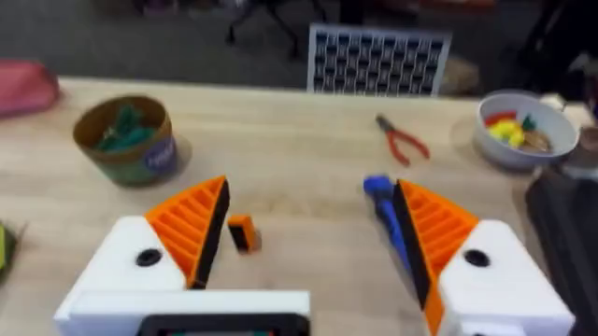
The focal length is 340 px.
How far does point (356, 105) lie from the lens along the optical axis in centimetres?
70.1

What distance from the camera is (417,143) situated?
61.0 centimetres

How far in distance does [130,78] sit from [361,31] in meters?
1.690

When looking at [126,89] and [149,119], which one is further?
[126,89]

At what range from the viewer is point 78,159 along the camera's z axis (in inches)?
23.90

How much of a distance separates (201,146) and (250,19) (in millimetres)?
2617

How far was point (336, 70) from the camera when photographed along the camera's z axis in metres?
1.649

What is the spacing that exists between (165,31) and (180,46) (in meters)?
0.308

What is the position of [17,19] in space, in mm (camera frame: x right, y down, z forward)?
(-2510, -1264, 3000)

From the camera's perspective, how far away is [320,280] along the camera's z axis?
45.8 centimetres

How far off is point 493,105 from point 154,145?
572 millimetres

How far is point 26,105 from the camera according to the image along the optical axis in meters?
0.678

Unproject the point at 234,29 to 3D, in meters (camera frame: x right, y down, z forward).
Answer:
(-0.562, -1.103, 2.821)

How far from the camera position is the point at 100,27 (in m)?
2.890

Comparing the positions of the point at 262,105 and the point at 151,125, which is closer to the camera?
the point at 151,125

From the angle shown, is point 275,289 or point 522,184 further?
point 522,184

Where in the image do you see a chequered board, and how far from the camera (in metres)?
[376, 61], 1.600 metres

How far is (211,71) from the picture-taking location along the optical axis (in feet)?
7.934
